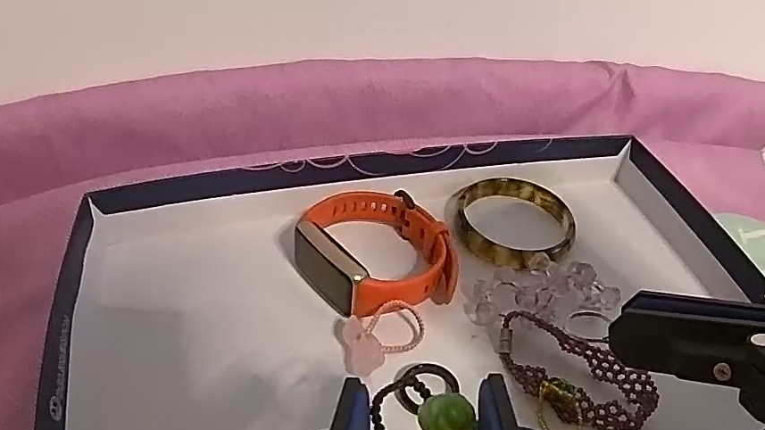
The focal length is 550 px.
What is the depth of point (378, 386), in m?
0.198
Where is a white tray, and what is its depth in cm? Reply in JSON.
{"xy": [194, 353], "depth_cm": 19.7}
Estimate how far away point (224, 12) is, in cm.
27.6
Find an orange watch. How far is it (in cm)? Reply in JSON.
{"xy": [337, 277], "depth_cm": 21.0}
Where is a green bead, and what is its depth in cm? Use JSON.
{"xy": [447, 421], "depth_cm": 12.0}
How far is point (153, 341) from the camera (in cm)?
19.9
